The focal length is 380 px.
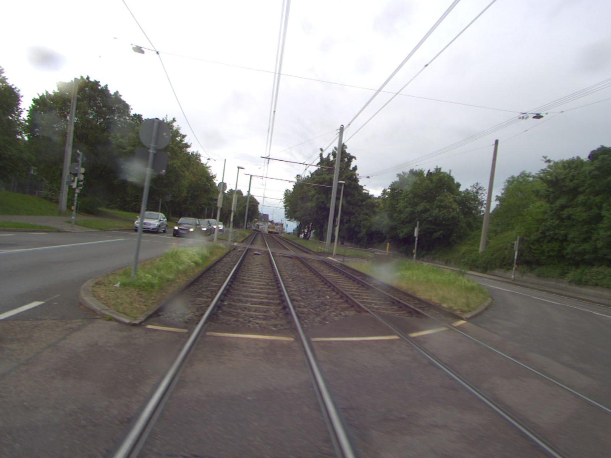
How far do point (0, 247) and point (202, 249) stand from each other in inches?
265

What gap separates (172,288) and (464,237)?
132 ft

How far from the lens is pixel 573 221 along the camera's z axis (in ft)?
92.0

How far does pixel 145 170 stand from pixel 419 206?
1596 inches

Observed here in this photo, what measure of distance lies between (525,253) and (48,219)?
35359mm

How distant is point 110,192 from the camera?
40402 millimetres

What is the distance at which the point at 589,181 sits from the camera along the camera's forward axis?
979 inches

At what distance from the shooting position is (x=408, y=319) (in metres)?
7.71

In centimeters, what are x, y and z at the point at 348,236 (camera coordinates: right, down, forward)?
(893, 156, 7691)

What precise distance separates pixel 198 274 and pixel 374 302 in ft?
16.2

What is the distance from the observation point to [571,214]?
25.0 meters

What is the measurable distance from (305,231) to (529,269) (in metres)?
34.4

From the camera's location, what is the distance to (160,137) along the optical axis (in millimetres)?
7699

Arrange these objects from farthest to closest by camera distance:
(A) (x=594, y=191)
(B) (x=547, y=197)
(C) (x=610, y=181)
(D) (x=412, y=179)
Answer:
(D) (x=412, y=179) → (B) (x=547, y=197) → (A) (x=594, y=191) → (C) (x=610, y=181)

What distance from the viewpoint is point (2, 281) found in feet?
22.2

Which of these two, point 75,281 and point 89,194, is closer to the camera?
point 75,281

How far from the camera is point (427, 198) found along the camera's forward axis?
45.7m

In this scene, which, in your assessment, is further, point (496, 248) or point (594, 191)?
point (496, 248)

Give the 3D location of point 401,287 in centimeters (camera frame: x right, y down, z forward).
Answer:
(334, 197, 1292)

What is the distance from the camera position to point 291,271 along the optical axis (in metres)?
15.6

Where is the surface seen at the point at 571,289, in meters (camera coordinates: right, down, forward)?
(18.25, 3.98, 25.29)

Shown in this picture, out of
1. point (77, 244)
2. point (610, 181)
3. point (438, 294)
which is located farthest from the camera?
point (610, 181)

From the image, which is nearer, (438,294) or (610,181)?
(438,294)
